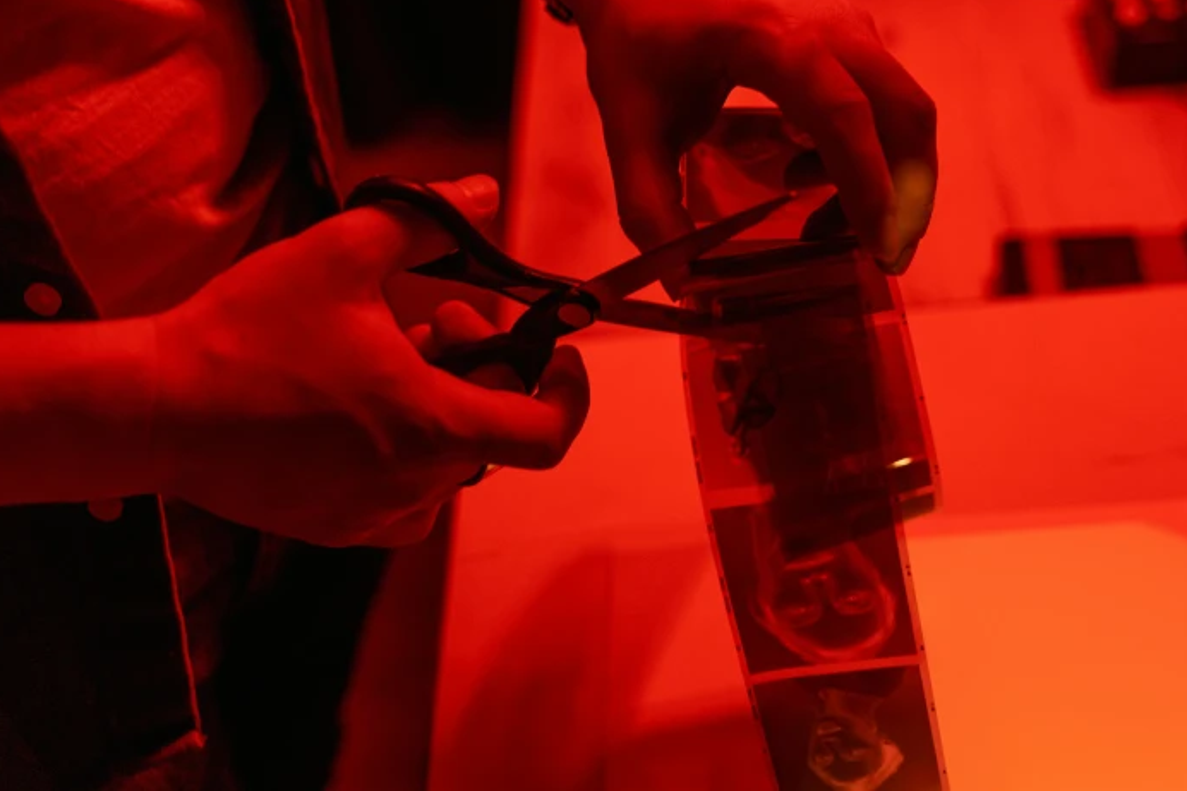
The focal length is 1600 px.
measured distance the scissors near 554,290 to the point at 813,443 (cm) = 9.5
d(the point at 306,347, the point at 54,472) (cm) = 7.6
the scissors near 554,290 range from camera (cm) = 50.2
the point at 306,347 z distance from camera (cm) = 44.2
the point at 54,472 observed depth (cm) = 43.5
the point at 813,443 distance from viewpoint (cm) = 50.8
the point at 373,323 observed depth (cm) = 45.3
